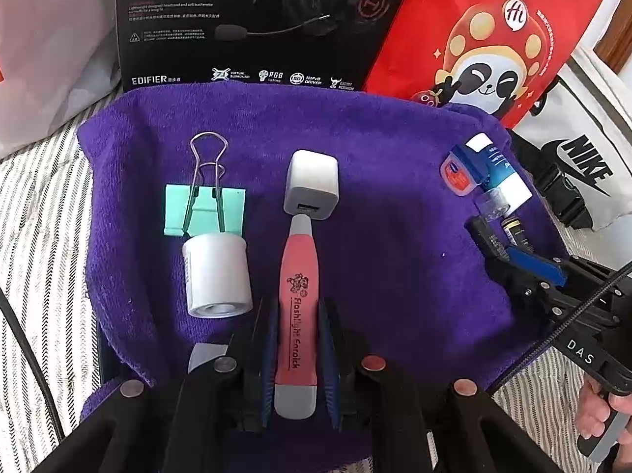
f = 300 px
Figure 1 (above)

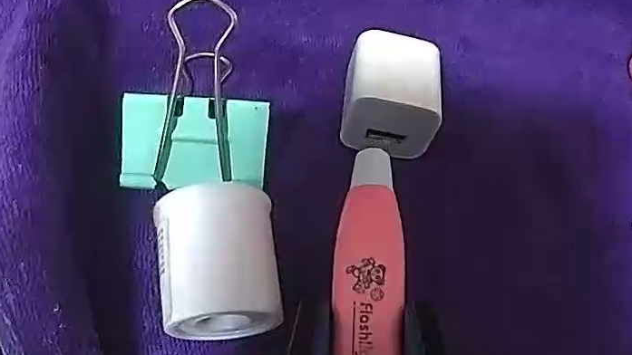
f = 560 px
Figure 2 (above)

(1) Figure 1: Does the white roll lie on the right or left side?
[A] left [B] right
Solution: [A] left
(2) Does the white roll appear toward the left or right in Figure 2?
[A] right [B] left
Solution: [B] left
